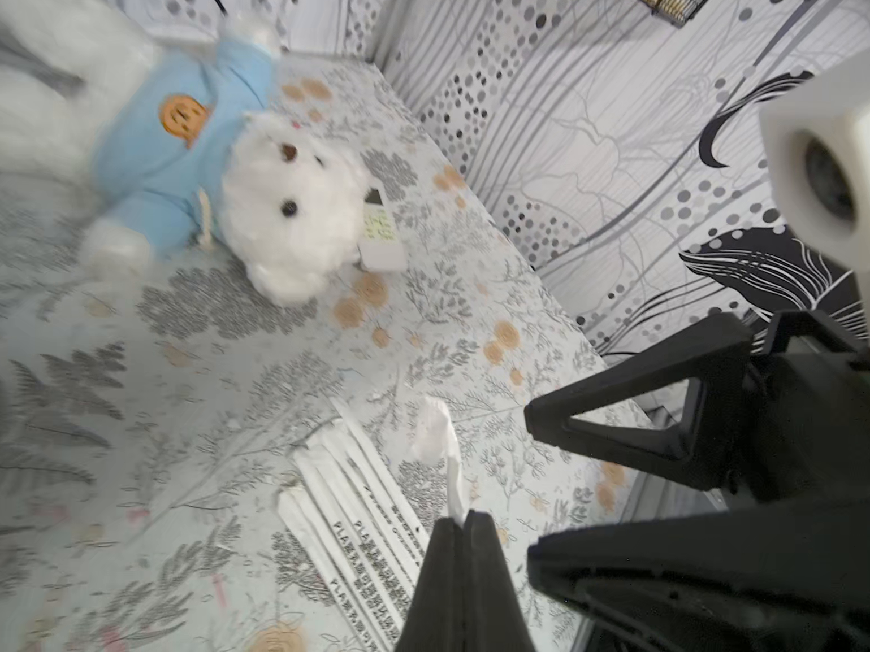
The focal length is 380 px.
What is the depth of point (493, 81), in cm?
59.3
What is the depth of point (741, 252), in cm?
47.7
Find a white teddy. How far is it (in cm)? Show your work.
Pixel: (166, 133)
Opposite edges: (103, 273), (162, 48)
Size in pixels = sqrt((162 - 103)^2 + (273 - 48)^2) = 233 px
Actual size ≈ 16.3 cm
Distance = focal length * actual size / size in pixels = 380 * 16.3 / 233 = 26.6 cm
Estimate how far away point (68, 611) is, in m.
0.202
